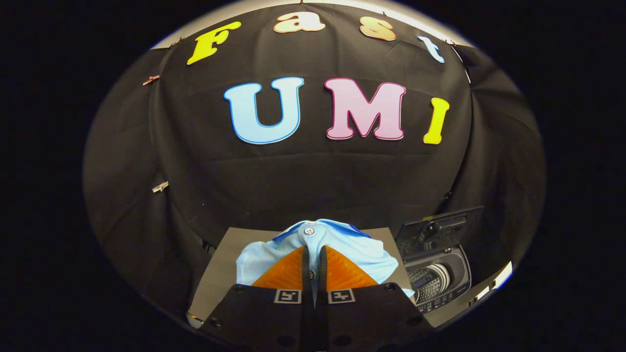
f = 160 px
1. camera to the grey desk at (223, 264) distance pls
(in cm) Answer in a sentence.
Looking through the camera, the grey desk at (223, 264) is about 22.2 cm away.
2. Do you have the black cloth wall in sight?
yes
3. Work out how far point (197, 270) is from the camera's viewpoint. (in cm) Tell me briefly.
The camera sees point (197, 270) at a depth of 72.0 cm.
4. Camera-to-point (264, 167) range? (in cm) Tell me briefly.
The depth at point (264, 167) is 69.3 cm.
